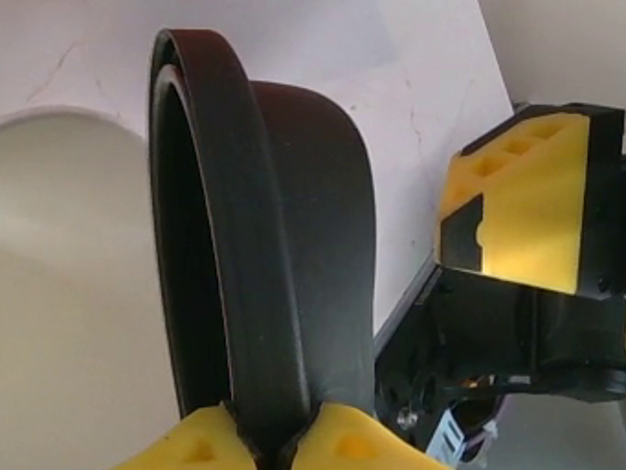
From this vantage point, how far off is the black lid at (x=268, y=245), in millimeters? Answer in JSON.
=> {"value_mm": 85}
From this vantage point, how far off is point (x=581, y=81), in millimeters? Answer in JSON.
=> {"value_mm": 704}
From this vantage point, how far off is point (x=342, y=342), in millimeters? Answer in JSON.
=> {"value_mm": 107}
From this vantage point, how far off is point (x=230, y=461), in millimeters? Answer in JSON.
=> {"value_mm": 78}
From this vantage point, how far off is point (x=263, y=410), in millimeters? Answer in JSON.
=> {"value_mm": 83}
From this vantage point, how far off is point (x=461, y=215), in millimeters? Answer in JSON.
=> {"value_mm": 206}
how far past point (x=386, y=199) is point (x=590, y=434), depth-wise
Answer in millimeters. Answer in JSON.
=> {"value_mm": 293}
